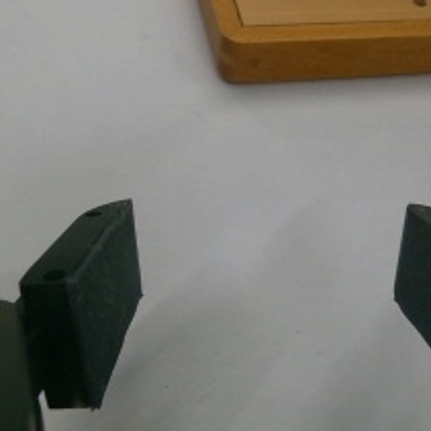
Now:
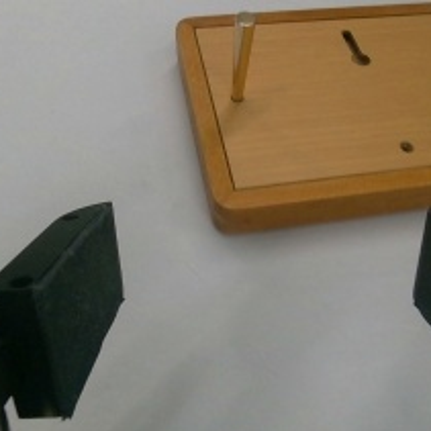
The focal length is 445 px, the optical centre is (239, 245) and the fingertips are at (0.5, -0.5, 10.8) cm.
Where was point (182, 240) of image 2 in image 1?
[187, 88]
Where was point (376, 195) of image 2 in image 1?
[389, 42]
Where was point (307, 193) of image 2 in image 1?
[318, 33]
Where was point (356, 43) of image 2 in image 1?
out of view
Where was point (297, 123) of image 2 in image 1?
out of view
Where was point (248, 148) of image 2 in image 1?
out of view
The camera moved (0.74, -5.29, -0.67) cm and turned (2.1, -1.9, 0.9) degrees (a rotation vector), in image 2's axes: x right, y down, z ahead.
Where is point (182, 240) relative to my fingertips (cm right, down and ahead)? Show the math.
In image 1: (187, 88)
Lens distortion: small
Corrected for the turn = (187, 88) rotated by (-2.1, 1.9, -0.9) degrees = (200, 107)
Disparity in y = 107 - 240 = -133 px
Pixels from centre = 107 - 245 = -138 px
Depth = (focal length * move down - pixels from centre * move ahead) / disparity = (445 * (-5.29) - (-138) * (-0.67)) / (-133) = (-2354.05 - 92.46) / (-133) = -2446.51 / (-133) = 18.4 cm
Right of the camera = (x - centre x) * depth / focal length = (182 - 239) * 18.4 / 445 = -2.4 cm
Down from the camera = (y - centre y) * depth / focal length = (240 - 245) * 18.4 / 445 = -0.2 cm
Offset = (right, down, depth) - fingertips = (-2.4, -0.2, 18.4) - (0.5, -0.5, 10.8) = (-2.9, 0.3, 7.6) cm
Between the fingers? no
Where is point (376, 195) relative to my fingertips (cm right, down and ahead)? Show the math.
In image 1: (389, 42)
Lens distortion: small
Corrected for the turn = (389, 42) rotated by (-2.1, 1.9, -0.9) degrees = (400, 57)
Disparity in y = 57 - 195 = -138 px
Pixels from centre = 57 - 245 = -188 px
Depth = (focal length * move down - pixels from centre * move ahead) / disparity = (445 * (-5.29) - (-188) * (-0.67)) / (-138) = (-2354.05 - 125.96) / (-138) = -2480.01 / (-138) = 18.0 cm
Right of the camera = (x - centre x) * depth / focal length = (376 - 239) * 18.0 / 445 = 5.5 cm
Down from the camera = (y - centre y) * depth / focal length = (195 - 245) * 18.0 / 445 = -2.0 cm
Offset = (right, down, depth) - fingertips = (5.5, -2.0, 18.0) - (0.5, -0.5, 10.8) = (5.0, -1.5, 7.2) cm
Between the fingers? no
